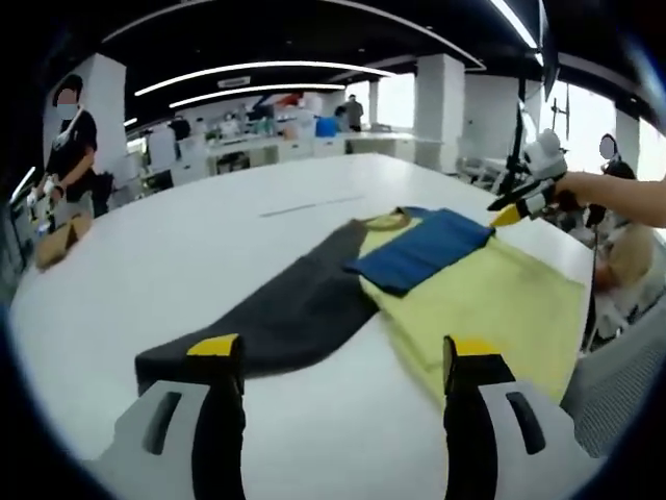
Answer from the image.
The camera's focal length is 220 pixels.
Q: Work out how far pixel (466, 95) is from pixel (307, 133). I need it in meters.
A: 3.73 m
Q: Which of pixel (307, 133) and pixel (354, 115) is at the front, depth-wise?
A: Pixel (307, 133)
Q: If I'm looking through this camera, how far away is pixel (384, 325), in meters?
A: 0.22 m
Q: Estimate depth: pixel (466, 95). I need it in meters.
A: 3.32 m
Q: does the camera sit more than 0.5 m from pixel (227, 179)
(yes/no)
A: Yes
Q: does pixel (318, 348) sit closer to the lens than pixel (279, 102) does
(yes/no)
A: Yes
